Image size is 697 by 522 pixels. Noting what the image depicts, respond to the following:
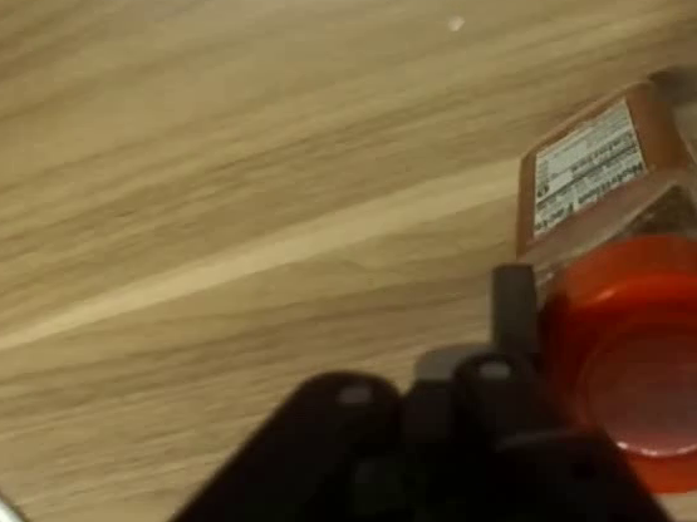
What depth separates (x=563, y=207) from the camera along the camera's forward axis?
0.611 ft

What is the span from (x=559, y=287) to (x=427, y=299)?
0.479ft

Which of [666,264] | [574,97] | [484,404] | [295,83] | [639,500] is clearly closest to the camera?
[639,500]

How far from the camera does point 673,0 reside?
0.772ft

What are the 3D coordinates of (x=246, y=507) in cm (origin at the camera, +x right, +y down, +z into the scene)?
(-1.0, 2.6, 10.1)

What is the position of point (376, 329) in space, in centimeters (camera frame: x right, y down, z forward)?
(1.0, 2.3, 31.4)

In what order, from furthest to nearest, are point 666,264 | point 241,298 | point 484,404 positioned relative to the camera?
point 241,298, point 666,264, point 484,404

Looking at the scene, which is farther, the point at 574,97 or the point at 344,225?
the point at 344,225

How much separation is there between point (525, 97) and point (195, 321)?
0.144 m

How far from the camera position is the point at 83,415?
37.0 centimetres

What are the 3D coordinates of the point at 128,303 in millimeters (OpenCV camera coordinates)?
(-75, 14, 338)

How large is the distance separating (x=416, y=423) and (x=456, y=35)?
16.2 cm

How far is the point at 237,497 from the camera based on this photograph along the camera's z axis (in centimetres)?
10.3

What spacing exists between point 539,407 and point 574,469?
20 millimetres

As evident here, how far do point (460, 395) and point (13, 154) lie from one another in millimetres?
242

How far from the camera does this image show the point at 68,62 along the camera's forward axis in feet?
0.982

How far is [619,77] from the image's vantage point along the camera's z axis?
0.819ft

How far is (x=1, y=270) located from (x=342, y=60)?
15.3cm

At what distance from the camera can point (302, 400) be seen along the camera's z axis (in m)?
0.121

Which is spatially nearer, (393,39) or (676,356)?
(676,356)

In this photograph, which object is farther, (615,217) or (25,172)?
(25,172)

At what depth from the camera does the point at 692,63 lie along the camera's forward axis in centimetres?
24.2

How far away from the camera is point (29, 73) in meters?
0.305
